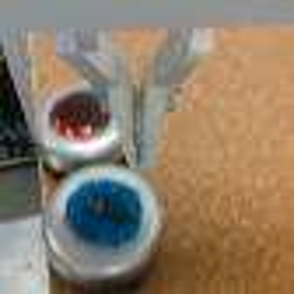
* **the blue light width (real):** 3.8cm
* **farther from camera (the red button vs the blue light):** The red button
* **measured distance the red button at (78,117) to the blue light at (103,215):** 7.5cm
